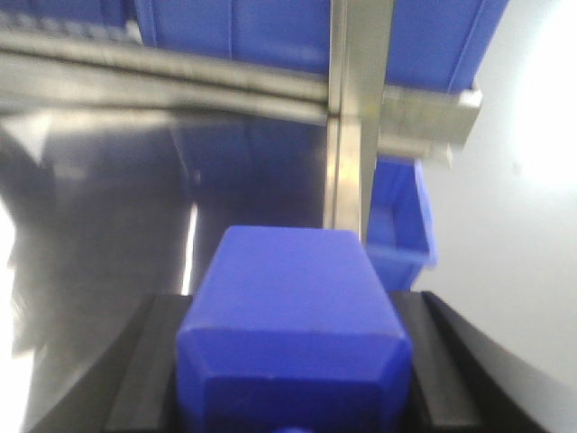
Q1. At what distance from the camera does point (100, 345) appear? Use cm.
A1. 33.3

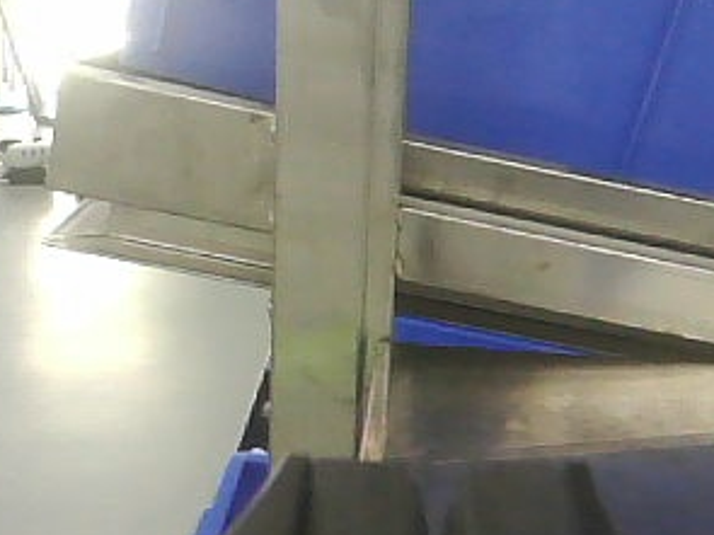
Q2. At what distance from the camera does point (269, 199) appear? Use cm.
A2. 65.8

